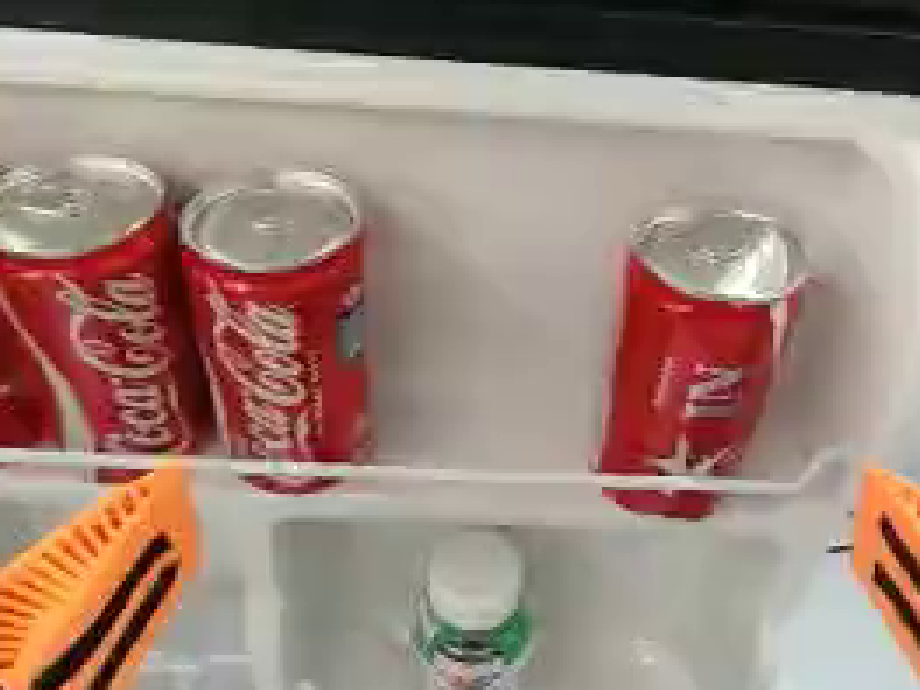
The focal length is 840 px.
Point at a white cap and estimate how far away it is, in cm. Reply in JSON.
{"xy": [477, 562], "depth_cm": 35.7}
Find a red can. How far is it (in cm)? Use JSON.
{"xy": [711, 288], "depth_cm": 24.6}
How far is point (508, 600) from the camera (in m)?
0.354
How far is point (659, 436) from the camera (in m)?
0.274
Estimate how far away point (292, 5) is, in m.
0.246
